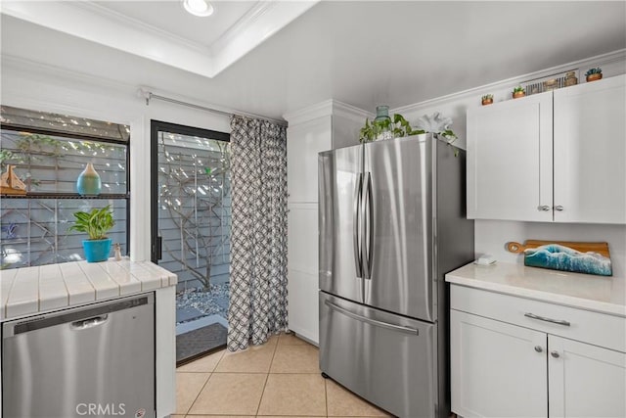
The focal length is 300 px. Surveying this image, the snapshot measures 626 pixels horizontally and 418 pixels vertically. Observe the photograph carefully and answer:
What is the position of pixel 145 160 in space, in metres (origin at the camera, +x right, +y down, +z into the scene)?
(-1.37, -0.40, 2.42)

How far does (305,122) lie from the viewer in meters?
2.92

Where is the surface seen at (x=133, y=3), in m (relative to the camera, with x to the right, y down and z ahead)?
(-0.94, -1.07, 1.55)

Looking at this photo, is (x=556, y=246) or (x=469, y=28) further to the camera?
(x=556, y=246)

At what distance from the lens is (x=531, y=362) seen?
1.58 m

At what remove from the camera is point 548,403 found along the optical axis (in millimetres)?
1533

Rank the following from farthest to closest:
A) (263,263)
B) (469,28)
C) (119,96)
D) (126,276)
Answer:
1. (263,263)
2. (119,96)
3. (126,276)
4. (469,28)

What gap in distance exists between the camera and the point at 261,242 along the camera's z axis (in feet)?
9.89

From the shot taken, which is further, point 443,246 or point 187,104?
point 187,104

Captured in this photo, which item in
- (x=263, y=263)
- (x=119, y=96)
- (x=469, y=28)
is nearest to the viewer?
(x=469, y=28)

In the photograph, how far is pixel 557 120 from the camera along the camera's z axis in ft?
5.90

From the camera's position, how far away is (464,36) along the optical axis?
1.64 metres

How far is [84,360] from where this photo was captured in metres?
1.58

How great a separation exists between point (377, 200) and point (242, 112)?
170 centimetres

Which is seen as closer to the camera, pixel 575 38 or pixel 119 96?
pixel 575 38

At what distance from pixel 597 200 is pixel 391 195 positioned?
1.13 m

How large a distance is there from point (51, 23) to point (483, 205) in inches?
109

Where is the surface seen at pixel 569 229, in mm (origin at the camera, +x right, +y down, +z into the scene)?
(1748, 140, 2020)

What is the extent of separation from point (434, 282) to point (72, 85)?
109 inches

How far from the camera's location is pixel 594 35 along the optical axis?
1.64 m

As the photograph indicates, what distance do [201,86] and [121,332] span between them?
1787 millimetres

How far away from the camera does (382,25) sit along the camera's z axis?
155cm

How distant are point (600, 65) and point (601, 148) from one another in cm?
63
